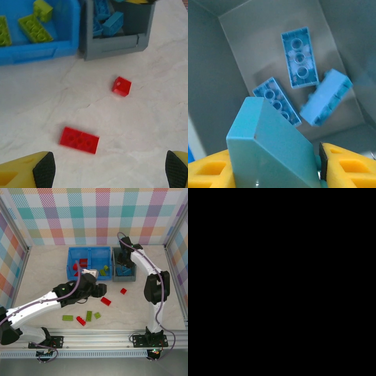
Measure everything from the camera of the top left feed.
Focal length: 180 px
| the long red brick @ <79, 139> left or right of hand | Left. |
| end-effector offset to the grey bin @ <111, 47> | 6 mm right, 5 mm up, 287 mm forward. |
| gripper translation to the blue bin @ <13, 54> | 147 mm left, 11 mm up, 199 mm forward. |
